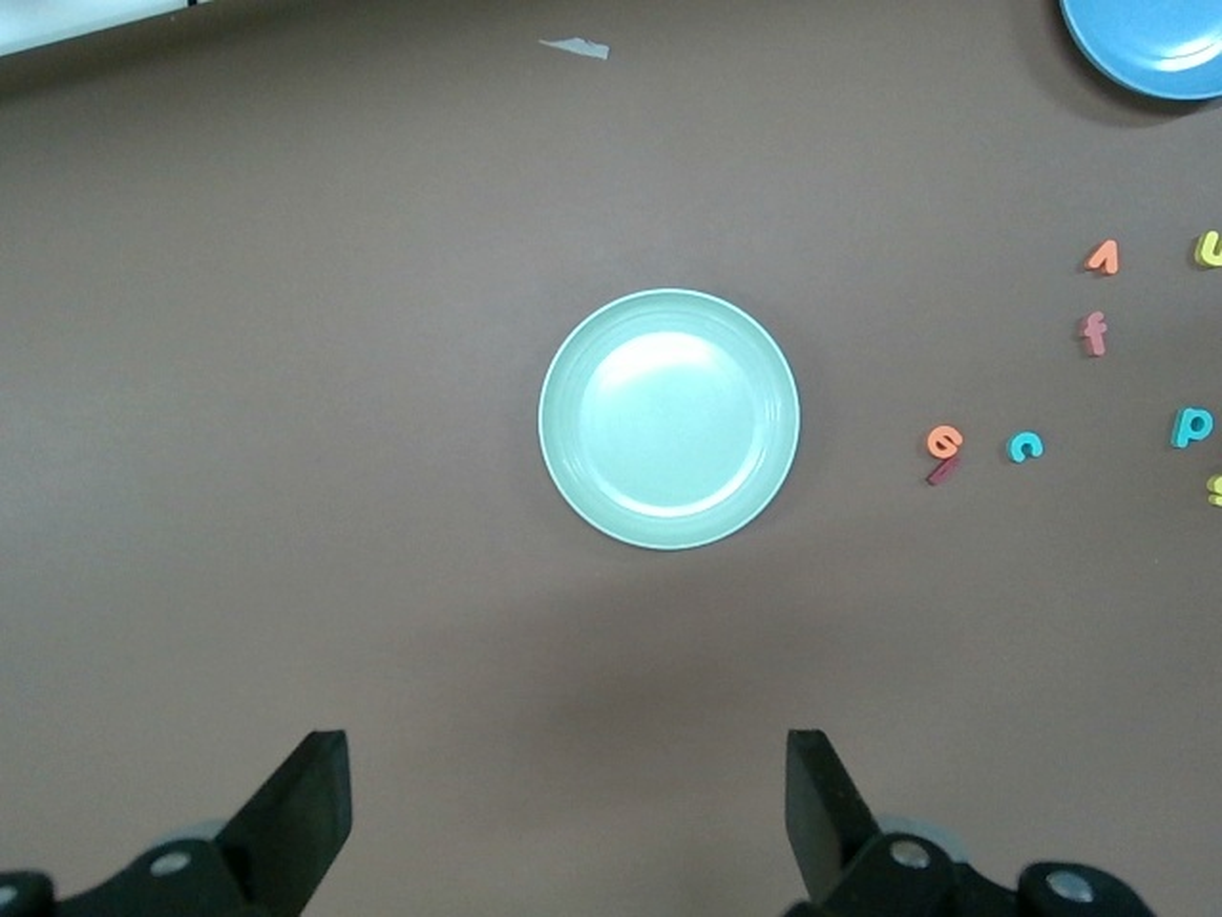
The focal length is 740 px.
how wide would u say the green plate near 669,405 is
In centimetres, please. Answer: 20 cm
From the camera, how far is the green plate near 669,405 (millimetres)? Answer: 582 mm
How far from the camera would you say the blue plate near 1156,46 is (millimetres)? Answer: 557 mm
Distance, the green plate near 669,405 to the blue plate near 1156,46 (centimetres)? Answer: 46 cm
